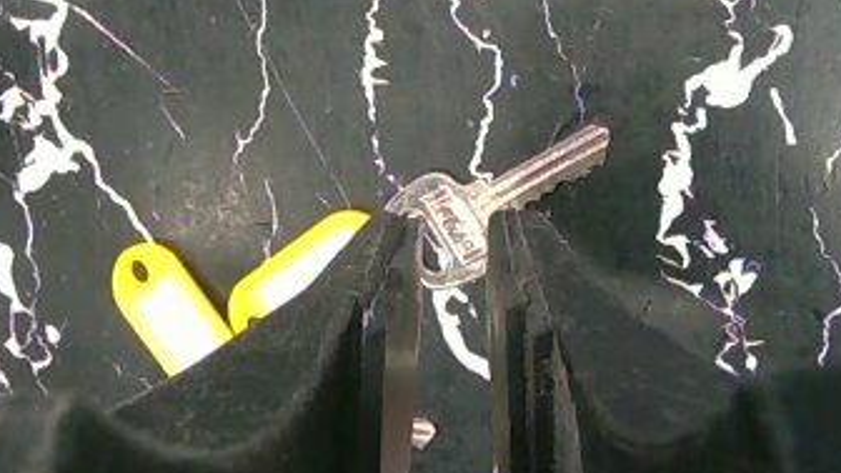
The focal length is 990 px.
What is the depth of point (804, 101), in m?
0.186
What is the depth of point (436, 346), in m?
0.218
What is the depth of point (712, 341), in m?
0.199
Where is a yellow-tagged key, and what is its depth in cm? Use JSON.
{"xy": [163, 304], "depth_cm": 23.2}
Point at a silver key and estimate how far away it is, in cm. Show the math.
Location: (454, 208)
Edge pixels: (428, 237), (607, 147)
Span in pixels = sqrt((607 - 428)**2 + (237 - 147)**2) = 200 px
True span ~ 4.4 cm
Depth = focal length * true span / span in pixels = 990 * 4.4 / 200 = 21.8 cm
